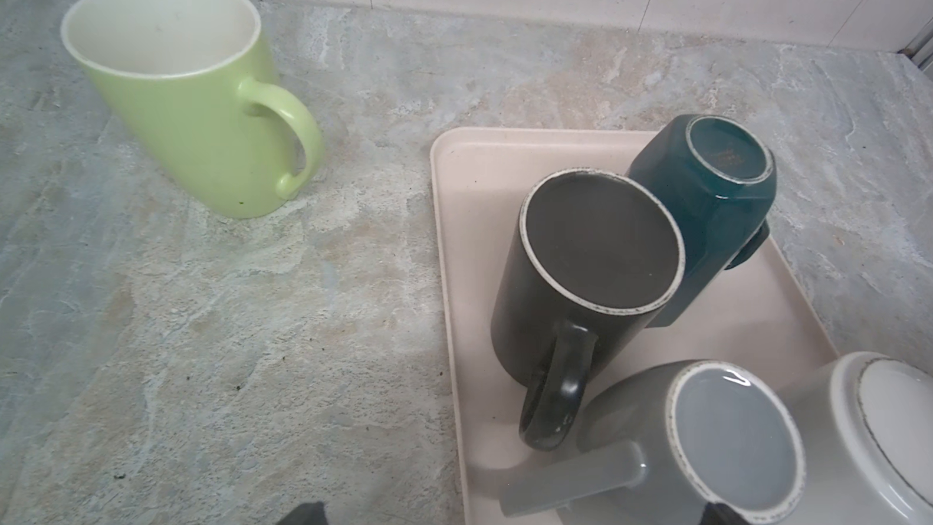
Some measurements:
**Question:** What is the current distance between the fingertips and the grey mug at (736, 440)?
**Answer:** Around 0.087 m to the grey mug at (736, 440).

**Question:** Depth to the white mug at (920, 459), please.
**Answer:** Somewhere near 0.164 m.

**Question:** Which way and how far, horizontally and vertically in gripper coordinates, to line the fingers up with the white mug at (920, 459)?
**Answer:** It's 0.169 m to the right and 0.045 m down.

